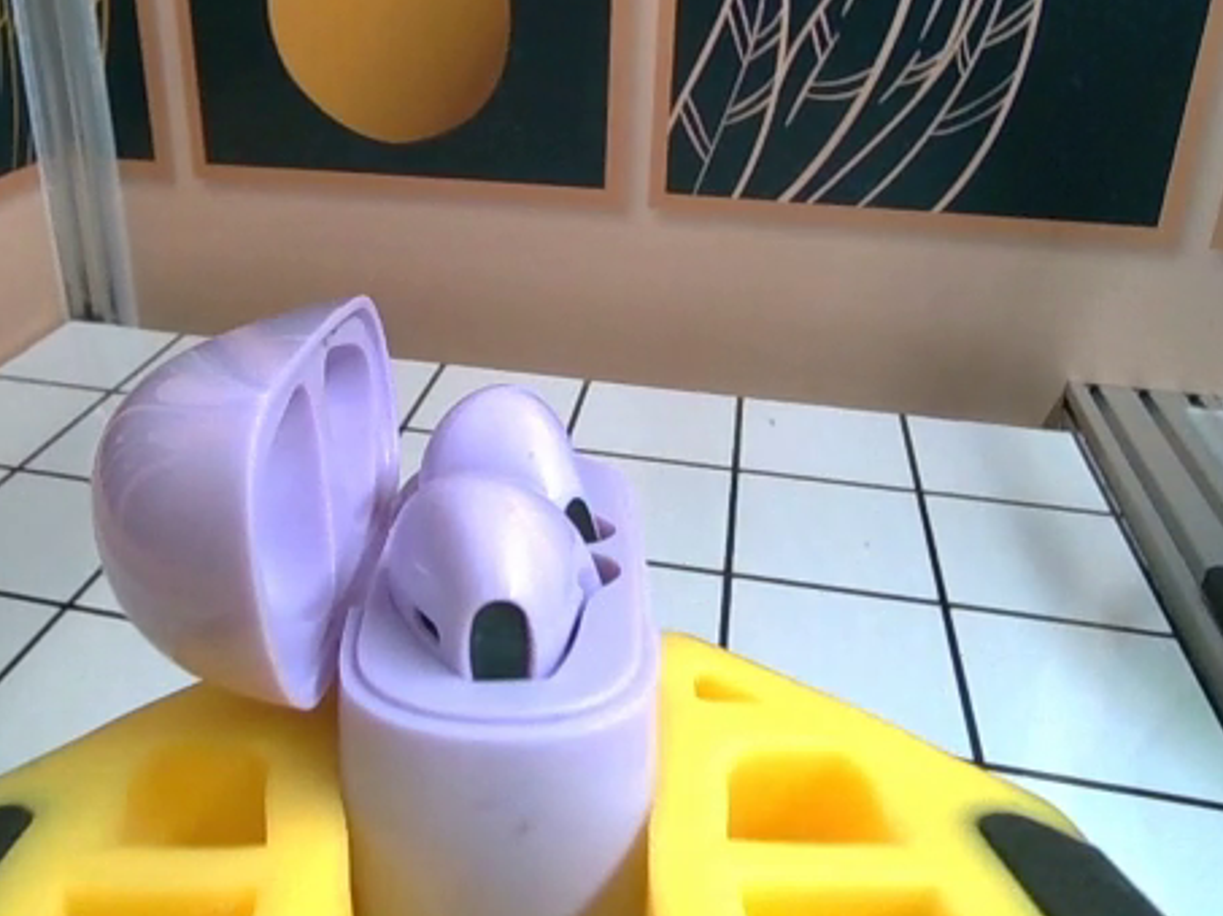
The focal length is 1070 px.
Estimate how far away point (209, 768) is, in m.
0.069
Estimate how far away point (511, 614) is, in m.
0.063
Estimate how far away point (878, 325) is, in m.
0.731
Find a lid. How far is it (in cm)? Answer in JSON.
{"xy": [244, 474], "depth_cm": 6.2}
